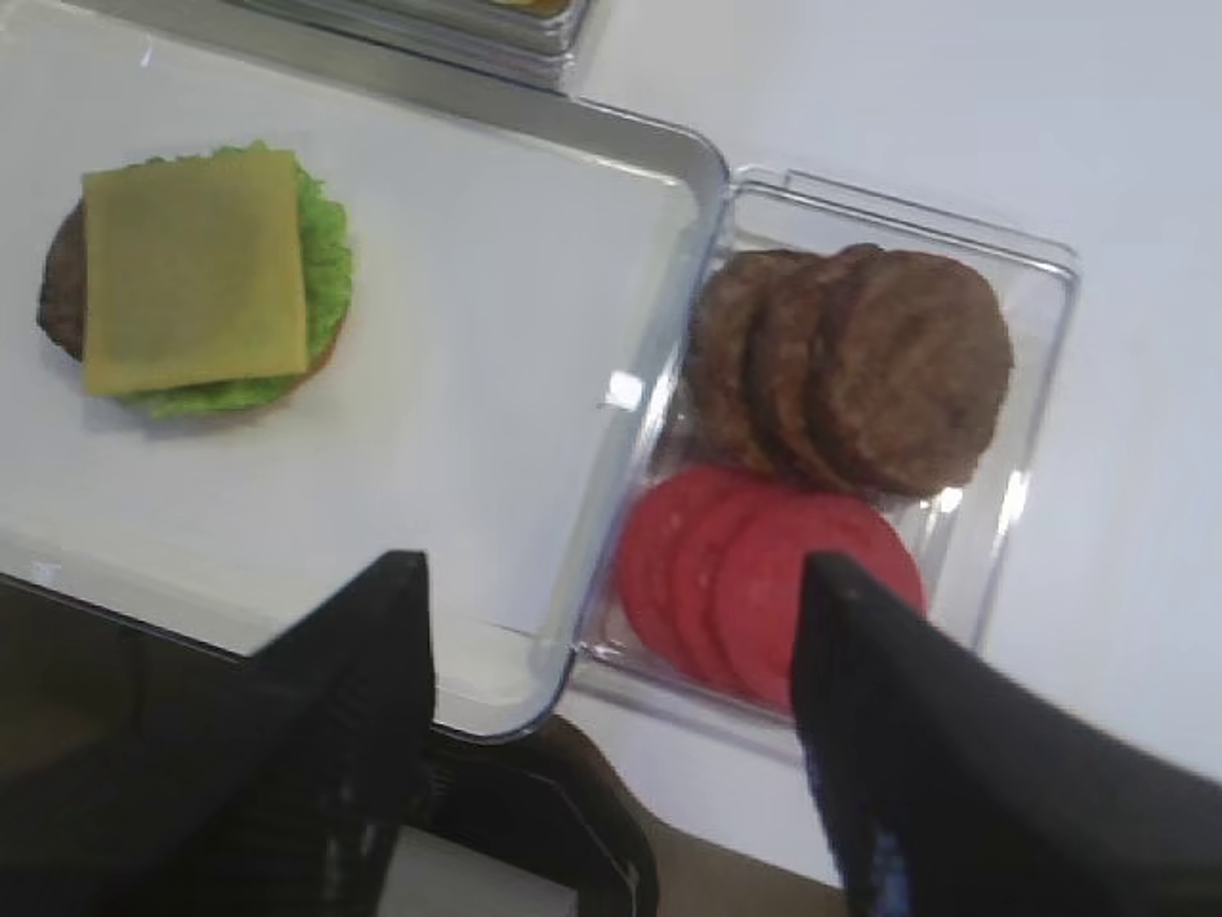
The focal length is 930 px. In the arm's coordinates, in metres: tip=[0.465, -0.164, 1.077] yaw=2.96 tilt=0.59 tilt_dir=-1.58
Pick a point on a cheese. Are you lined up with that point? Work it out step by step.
Cheese: at (197, 287)
Spot straight below the gripper: (680, 643)
Gap right in the picture ≈ -0.181 m
Gap up in the picture ≈ 0.132 m
Picture right, in the arm's axes = (cos(yaw), sin(yaw)) = (cos(2.96), sin(2.96)) = (-0.984, 0.181)
Picture up, in the arm's axes = (-sin(yaw), cos(yaw)) = (-0.181, -0.984)
Move = gap right · picture right + gap up · picture up = -0.181 · (-0.984, 0.181) + 0.132 · (-0.181, -0.984) = (0.154, -0.163) m
New position = tip + move = (0.465, -0.164) + (0.154, -0.163) = (0.619, -0.327) m
Distance to move = √(0.154² + (-0.163)²) = 0.224 m
Lined up (within 0.02 m)? 0.224 ≥ 0.02, so no
